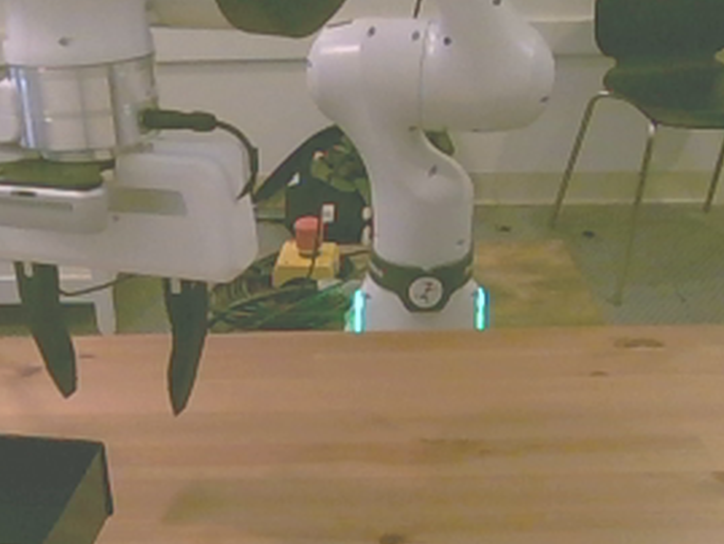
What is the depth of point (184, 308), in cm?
63.7
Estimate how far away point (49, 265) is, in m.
0.674
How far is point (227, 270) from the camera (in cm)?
60.6
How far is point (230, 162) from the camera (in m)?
0.591
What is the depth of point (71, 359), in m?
0.711
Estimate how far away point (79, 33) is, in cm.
56.2
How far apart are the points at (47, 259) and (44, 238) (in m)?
0.014
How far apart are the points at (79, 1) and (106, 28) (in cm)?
1.9
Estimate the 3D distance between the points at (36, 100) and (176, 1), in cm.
10.5
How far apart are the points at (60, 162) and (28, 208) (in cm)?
4.7
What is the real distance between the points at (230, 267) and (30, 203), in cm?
13.6
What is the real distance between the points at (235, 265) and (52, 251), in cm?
12.4
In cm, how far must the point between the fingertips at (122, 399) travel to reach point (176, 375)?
5.9
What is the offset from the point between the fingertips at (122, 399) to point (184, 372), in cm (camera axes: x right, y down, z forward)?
4.4, -1.6, -3.9
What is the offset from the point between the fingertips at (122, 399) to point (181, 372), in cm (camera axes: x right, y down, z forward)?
4.3, -1.6, -4.2
